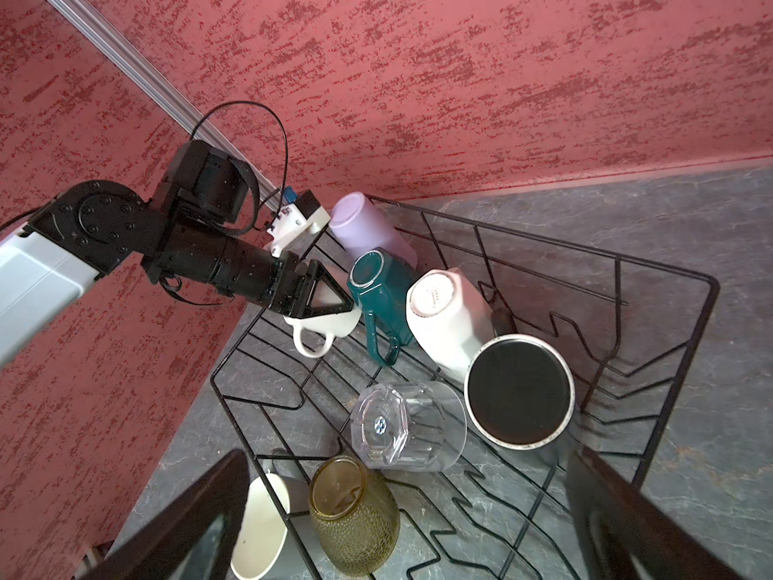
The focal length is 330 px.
**In the camera's view, would moving the gripper a little to the right bring it sideways nearer to the white mug located at (448, 312)?**
yes

**If the white mug located at (448, 312) were perfectly sharp in this shot, would any blur on the lavender tumbler come from it being in front of the focus or behind the focus?**
behind the focus

